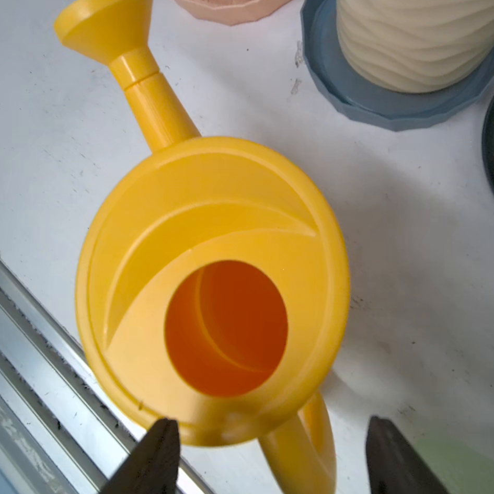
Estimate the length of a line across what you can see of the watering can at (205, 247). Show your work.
Real size ≈ 8.5 cm
Endpoints: (80, 257), (343, 238)
Apparent size = √((343 − 80)² + (257 − 238)²) = 264 px
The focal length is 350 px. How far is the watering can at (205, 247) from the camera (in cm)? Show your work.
Distance = focal length × real size / apparent size = 350 × 8.5 / 264 = 11.3 cm
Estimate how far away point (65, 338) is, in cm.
25.1
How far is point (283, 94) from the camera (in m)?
0.254
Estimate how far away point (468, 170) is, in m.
0.223
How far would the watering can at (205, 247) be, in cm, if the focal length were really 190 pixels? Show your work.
Distance = focal length × real size / apparent size = 190 × 8.5 / 264 = 6.1 cm
